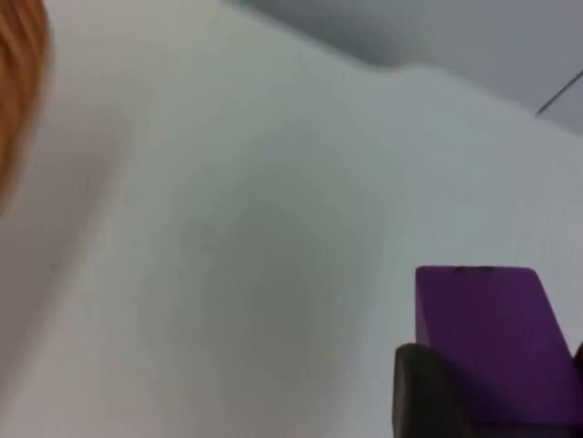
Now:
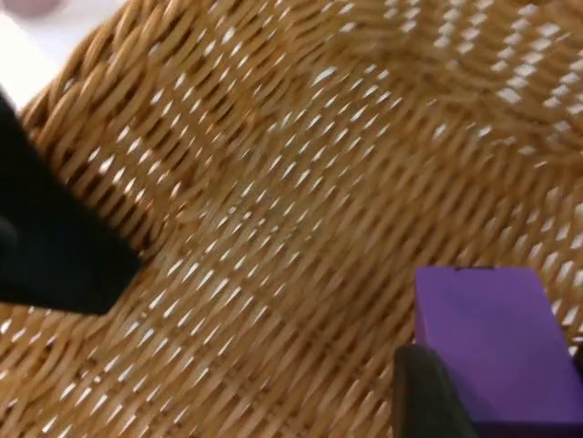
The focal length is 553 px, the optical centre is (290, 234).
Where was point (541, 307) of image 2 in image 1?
moved
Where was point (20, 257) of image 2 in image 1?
out of view
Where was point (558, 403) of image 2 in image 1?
moved
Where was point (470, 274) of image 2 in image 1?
moved
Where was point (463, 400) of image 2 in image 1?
on the gripper
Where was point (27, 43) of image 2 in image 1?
out of view
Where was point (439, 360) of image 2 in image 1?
on the gripper
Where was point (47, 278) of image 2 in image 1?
out of view
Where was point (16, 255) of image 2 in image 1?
out of view
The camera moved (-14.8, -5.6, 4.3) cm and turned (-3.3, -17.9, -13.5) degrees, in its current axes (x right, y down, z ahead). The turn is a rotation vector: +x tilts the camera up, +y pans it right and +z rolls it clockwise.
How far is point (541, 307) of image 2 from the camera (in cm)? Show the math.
Same point in image 1: it moved, so can't triangulate
Depth by eye ≈ 12.1 cm
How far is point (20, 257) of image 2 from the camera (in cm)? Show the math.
Same point in image 1: out of view, so can't triangulate
Depth by eye ≈ 12.9 cm
